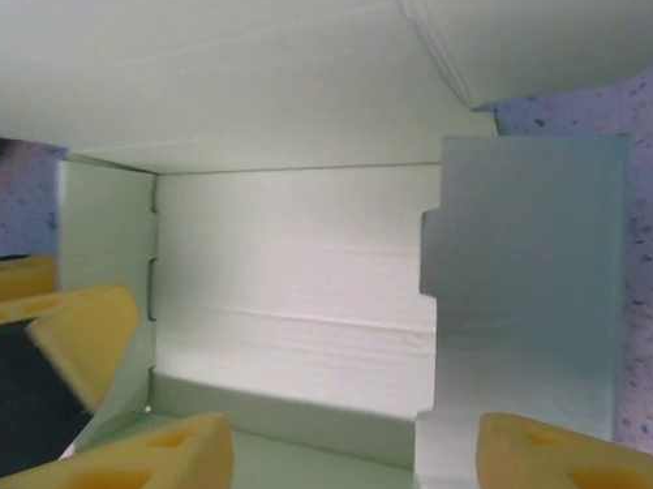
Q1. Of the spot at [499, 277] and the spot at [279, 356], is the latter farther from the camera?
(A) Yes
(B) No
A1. A

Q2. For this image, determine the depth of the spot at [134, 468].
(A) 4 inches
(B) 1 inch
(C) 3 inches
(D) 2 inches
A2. C

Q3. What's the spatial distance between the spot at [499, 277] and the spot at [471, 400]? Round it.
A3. 1 inch

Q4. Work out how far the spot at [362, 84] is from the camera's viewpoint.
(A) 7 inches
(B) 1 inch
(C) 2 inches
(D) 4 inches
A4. D

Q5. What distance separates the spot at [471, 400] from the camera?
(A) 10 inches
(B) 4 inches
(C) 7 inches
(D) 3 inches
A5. B

